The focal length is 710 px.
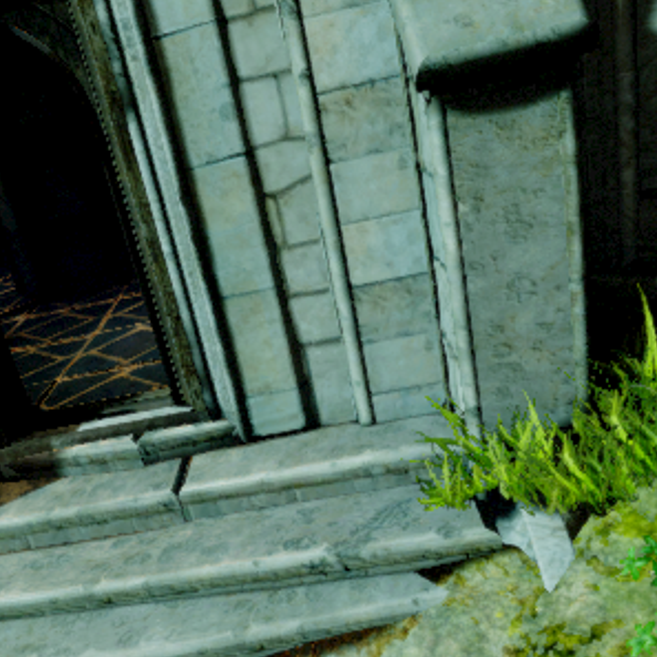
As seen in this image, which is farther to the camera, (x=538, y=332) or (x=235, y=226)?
(x=235, y=226)

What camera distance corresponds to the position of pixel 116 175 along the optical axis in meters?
3.86

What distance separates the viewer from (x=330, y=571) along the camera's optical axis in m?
3.43

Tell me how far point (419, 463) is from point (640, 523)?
109 cm

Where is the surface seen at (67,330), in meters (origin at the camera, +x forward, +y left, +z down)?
(6.86, 2.64, 0.03)

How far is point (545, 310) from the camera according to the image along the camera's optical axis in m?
3.34

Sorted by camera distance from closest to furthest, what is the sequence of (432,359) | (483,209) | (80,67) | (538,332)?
(483,209) < (538,332) < (80,67) < (432,359)

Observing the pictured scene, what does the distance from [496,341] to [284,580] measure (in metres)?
1.54

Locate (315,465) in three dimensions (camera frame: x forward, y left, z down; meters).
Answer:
(3.88, 0.09, 0.76)

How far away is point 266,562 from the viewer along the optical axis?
343cm

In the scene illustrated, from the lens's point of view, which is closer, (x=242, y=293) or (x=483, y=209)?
(x=483, y=209)

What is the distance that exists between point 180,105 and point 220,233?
685 mm

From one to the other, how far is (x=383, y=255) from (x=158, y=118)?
1379 mm

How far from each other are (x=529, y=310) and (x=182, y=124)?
6.39ft

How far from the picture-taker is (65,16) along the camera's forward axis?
357cm

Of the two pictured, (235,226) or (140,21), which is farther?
(235,226)

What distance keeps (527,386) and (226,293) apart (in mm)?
1651

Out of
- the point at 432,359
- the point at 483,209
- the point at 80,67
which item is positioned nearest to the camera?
the point at 483,209

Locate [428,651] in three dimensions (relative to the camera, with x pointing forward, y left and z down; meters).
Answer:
(3.12, -0.42, 1.42)

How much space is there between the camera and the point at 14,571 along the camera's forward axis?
3738mm

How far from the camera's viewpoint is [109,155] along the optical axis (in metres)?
3.81

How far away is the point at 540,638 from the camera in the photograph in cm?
298

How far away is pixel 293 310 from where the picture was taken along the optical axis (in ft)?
13.2
